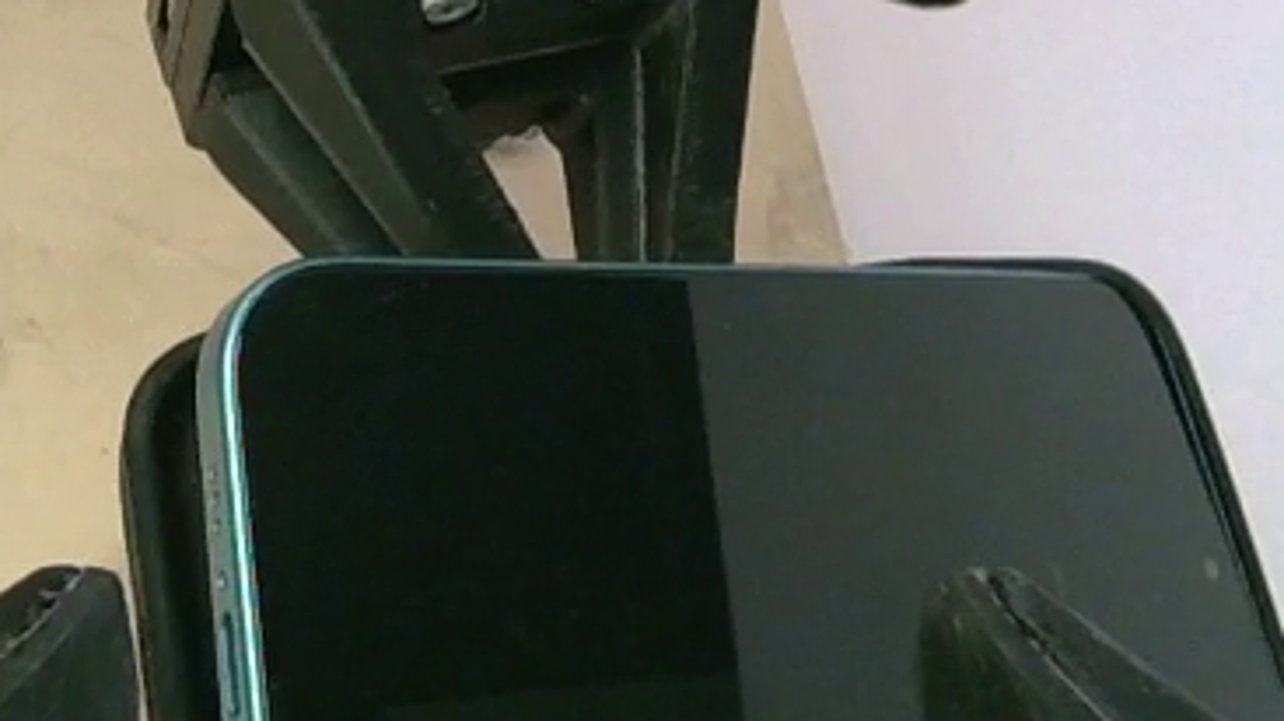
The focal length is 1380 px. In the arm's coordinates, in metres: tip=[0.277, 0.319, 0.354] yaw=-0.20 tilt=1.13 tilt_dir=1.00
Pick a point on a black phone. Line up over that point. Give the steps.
Black phone: pixel (572, 558)
Where the gripper would land: (324, 702)
Error right in the image ≈ 0.023 m
Error up in the image ≈ 0.015 m
Image right, in the arm's axes = (cos(yaw), sin(yaw)) = (cos(-0.20), sin(-0.20)) = (0.980, -0.199)
Image up, in the arm's axes = (-sin(yaw), cos(yaw)) = (0.199, 0.980)
Move = error right × image right + error up × image up = 0.023 × (0.980, -0.199) + 0.015 × (0.199, 0.980) = (0.026, 0.010) m
New position = tip + move = (0.277, 0.319) + (0.026, 0.010) = (0.303, 0.329) m
Length of the move = √(0.026² + 0.010²) = 0.028 m
Lined up before moving (within 0.02 m)? 0.028 ≥ 0.02, so no
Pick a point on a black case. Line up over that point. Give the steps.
Black case: pixel (159, 481)
Where the gripper would land: (324, 702)
Error right in the image ≈ -0.009 m
Error up in the image ≈ 0.023 m
Image right, in the arm's axes = (cos(yaw), sin(yaw)) = (cos(-0.20), sin(-0.20)) = (0.980, -0.199)
Image up, in the arm's axes = (-sin(yaw), cos(yaw)) = (0.199, 0.980)
Move = error right × image right + error up × image up = -0.009 × (0.980, -0.199) + 0.023 × (0.199, 0.980) = (-0.004, 0.024) m
New position = tip + move = (0.277, 0.319) + (-0.004, 0.024) = (0.273, 0.343) m
Length of the move = √((-0.004)² + 0.024²) = 0.024 m
Lined up before moving (within 0.02 m)? 0.024 ≥ 0.02, so no
